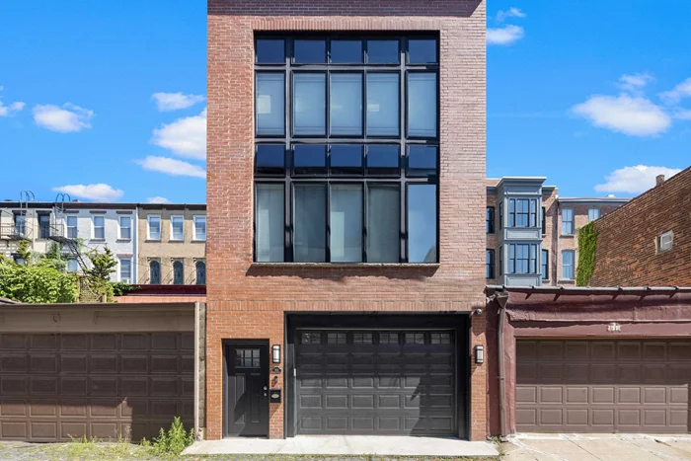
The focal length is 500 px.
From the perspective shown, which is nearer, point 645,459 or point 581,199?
point 645,459

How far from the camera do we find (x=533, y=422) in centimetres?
1253

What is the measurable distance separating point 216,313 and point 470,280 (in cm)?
621

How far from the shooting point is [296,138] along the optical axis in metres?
12.4

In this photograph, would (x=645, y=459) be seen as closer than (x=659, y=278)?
Yes

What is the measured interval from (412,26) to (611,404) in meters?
10.8

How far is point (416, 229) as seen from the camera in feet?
40.6

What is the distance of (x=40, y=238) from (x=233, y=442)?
101 ft

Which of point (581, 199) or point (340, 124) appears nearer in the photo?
point (340, 124)

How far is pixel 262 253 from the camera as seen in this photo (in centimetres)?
1234

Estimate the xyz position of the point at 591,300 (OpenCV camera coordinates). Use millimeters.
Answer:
(6082, 1731, 12258)

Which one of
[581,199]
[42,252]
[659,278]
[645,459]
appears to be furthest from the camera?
[581,199]

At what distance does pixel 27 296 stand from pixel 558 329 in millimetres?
17785

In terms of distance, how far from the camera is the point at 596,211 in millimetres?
41812

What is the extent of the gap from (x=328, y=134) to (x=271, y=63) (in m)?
2.30

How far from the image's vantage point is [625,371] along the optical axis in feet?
41.5

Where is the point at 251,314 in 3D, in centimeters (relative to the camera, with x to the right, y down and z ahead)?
(-229, 204, 1204)

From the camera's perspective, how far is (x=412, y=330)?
12.4 m

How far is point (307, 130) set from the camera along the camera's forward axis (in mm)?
12453

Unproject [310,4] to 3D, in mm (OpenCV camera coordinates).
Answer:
(-869, -5608, 12312)

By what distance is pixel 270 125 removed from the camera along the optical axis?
12.5 m

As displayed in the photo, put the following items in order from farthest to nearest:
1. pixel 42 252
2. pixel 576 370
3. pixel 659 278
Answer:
pixel 42 252
pixel 659 278
pixel 576 370

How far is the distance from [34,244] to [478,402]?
34665 millimetres
